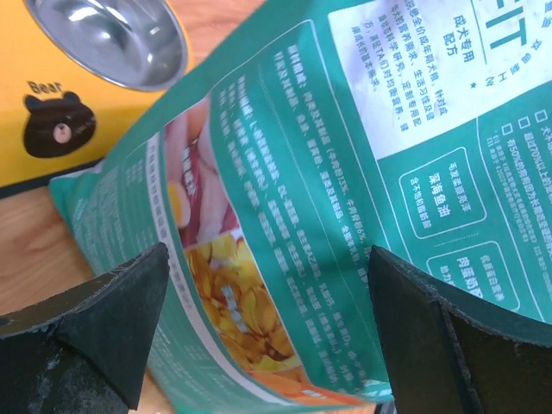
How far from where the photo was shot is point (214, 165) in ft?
0.481

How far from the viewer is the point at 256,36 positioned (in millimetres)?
138

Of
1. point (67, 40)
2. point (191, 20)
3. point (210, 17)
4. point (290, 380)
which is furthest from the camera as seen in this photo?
point (210, 17)

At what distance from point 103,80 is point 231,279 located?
205 millimetres

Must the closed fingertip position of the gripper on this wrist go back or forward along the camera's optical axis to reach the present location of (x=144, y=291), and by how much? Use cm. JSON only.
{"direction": "back", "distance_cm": 3.0}

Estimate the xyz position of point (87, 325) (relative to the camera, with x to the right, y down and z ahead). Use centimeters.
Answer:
(-4.2, 2.6, 8.2)

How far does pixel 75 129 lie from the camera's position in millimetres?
255

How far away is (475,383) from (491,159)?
2.78 inches

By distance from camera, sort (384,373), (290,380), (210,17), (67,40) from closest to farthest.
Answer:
(384,373)
(290,380)
(67,40)
(210,17)

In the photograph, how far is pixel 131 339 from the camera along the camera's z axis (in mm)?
108

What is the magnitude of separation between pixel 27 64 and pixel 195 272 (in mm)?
188

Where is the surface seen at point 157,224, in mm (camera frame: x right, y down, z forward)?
(-55, 8, 172)

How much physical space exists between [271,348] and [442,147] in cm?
10.4

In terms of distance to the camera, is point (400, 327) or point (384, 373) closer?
point (400, 327)

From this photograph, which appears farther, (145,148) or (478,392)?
(145,148)

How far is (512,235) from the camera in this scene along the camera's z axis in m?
0.118

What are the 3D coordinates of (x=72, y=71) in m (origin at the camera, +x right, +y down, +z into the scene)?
(-0.142, -0.095, 0.258)

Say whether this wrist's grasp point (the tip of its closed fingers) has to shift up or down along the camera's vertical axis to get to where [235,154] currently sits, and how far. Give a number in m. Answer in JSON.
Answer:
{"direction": "up", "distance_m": 0.038}

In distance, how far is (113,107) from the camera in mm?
274

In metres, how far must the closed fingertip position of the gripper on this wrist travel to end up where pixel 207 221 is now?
0.028

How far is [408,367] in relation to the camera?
0.350 feet

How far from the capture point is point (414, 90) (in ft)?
0.383

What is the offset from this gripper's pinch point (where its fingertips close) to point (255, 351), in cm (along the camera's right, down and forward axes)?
(-0.6, 4.5, 1.4)

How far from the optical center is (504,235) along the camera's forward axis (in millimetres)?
119

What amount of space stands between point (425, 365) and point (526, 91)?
8.4cm

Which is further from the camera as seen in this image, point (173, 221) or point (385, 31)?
point (173, 221)

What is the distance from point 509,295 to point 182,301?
13.3 cm
